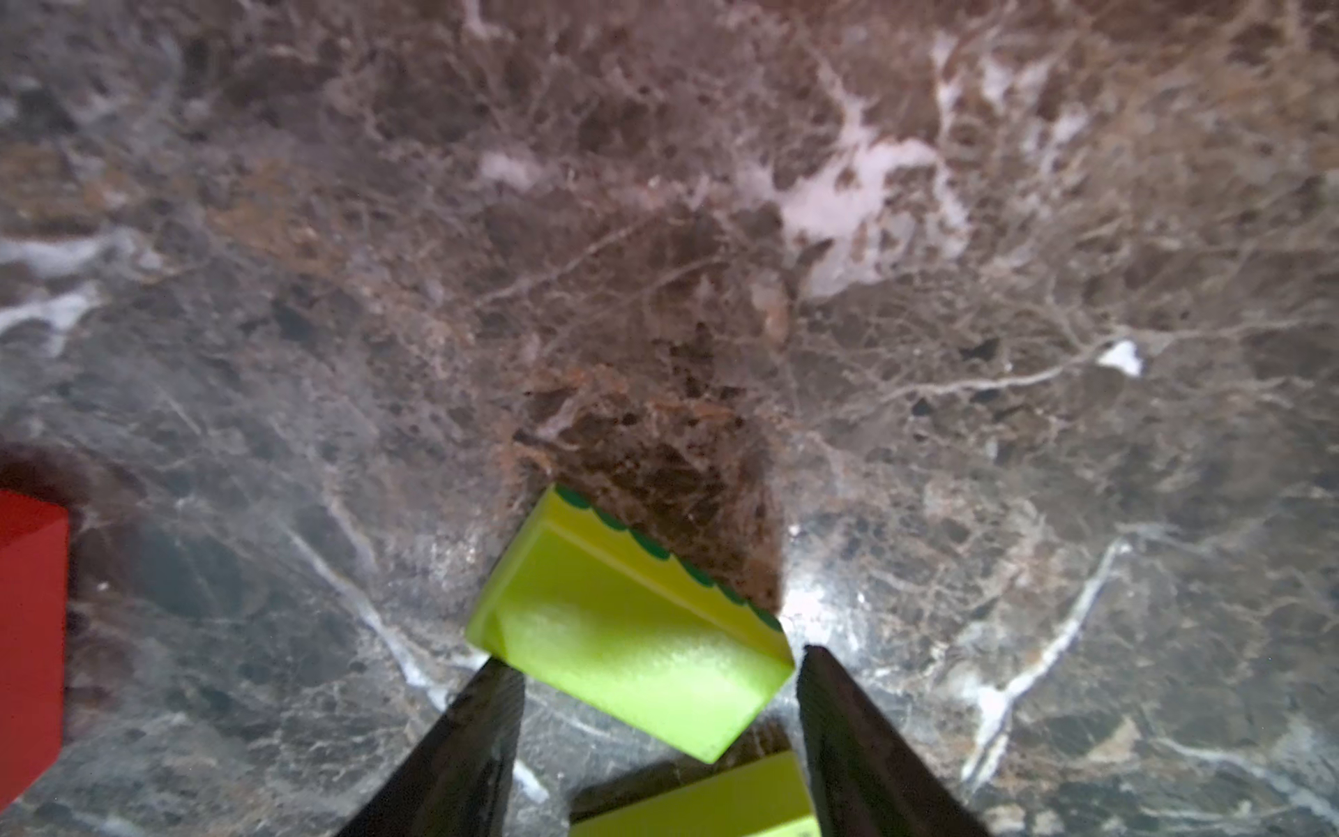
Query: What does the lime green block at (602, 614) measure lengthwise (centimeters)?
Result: 5.8
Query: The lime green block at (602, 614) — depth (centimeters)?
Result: 8.5
